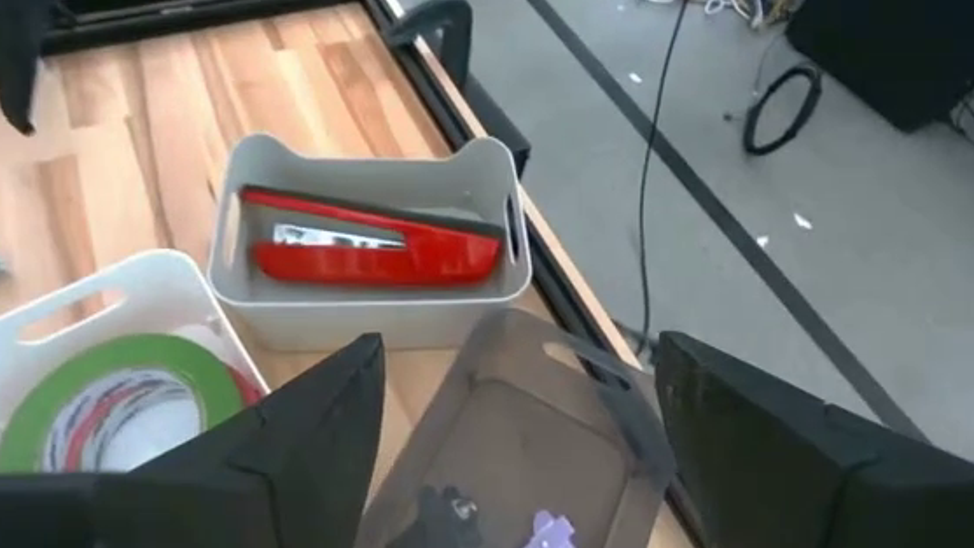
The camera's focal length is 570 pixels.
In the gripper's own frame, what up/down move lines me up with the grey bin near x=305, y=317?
Go 97 millimetres down.

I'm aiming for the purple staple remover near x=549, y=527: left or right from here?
That's right.

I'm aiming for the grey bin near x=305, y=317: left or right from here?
That's left.

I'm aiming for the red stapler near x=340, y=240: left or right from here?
That's left.

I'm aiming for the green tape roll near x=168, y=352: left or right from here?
That's left.

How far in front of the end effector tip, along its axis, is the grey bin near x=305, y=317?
209 millimetres or so.

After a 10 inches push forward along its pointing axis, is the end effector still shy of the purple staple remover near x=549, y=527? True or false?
false

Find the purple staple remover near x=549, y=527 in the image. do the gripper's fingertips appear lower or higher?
The gripper's fingertips are higher in the image.

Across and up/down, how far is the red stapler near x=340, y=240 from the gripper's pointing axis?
Move 104 millimetres left and 72 millimetres down.

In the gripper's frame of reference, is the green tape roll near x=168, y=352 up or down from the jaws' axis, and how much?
The gripper should go 111 millimetres down.

